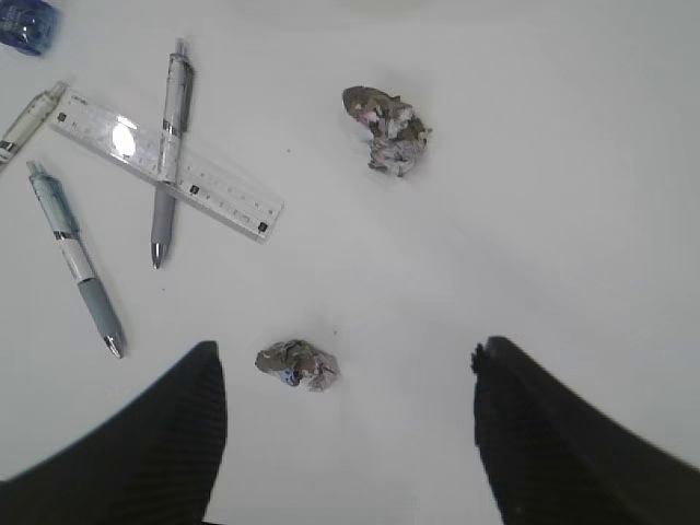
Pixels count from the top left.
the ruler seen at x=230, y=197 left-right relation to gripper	left
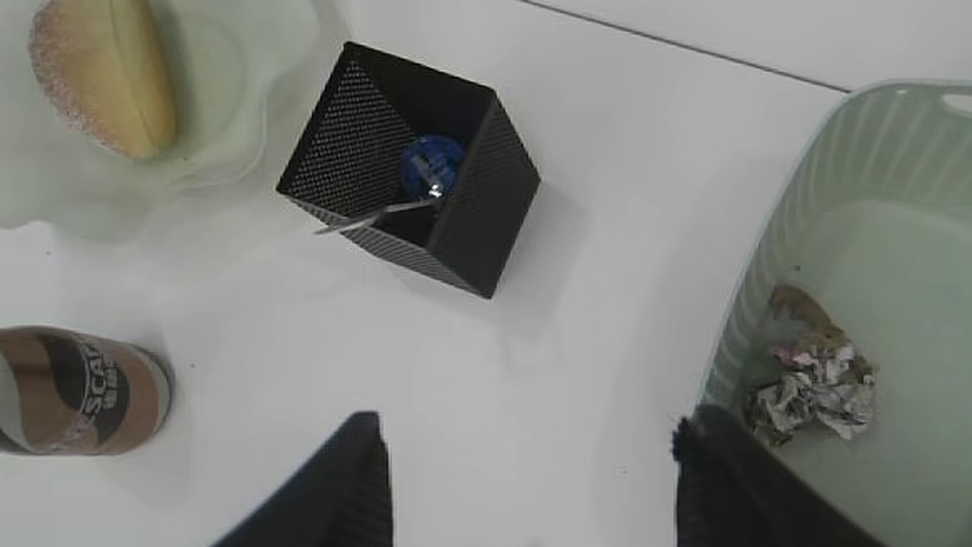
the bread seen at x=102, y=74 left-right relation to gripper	left
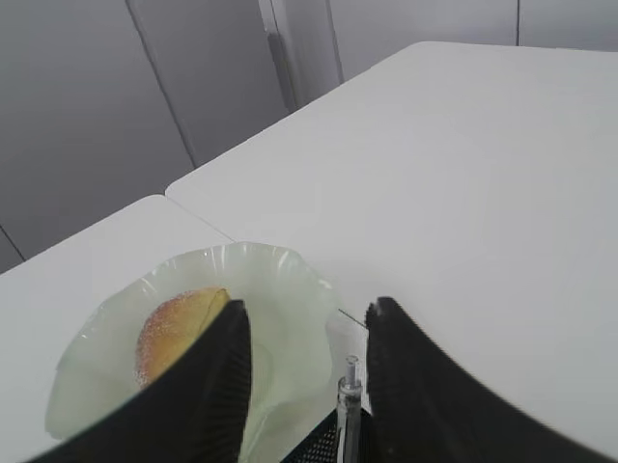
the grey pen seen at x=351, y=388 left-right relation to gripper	right
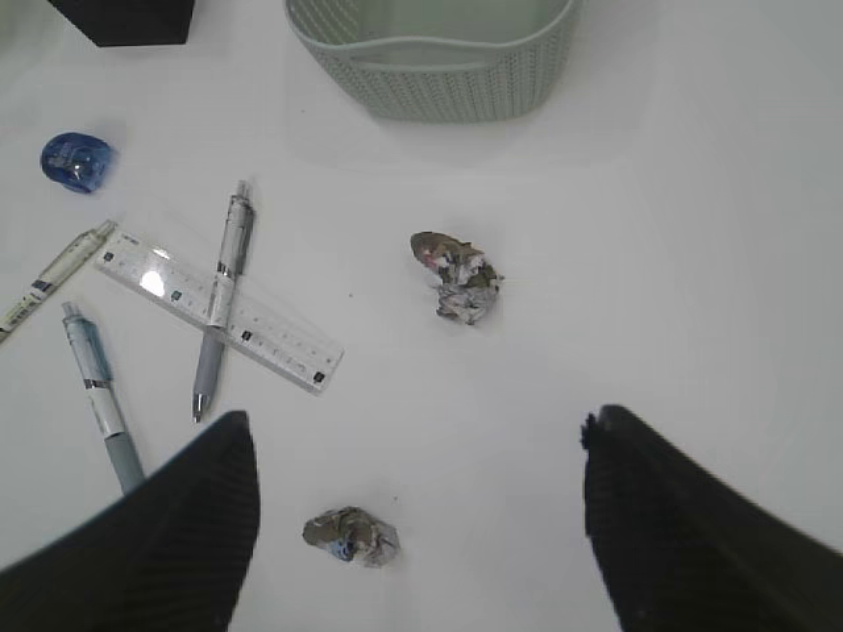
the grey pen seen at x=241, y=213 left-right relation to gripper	left
